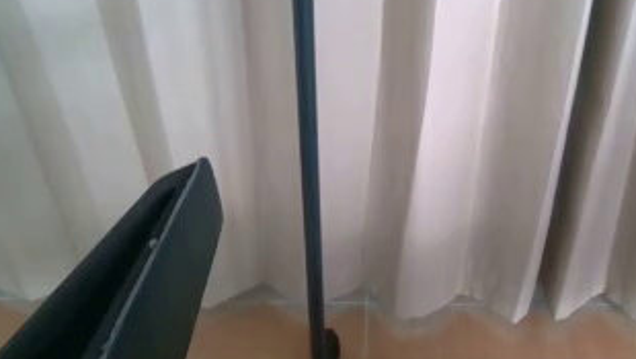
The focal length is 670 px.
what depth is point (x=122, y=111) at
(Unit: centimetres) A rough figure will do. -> Roughly 114 centimetres.
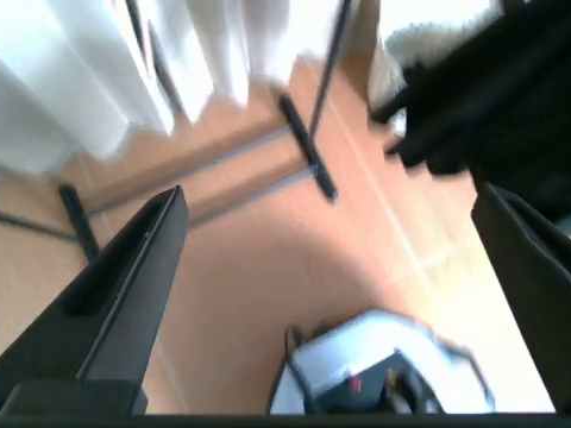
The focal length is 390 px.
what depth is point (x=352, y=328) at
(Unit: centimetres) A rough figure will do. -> Roughly 96 centimetres.
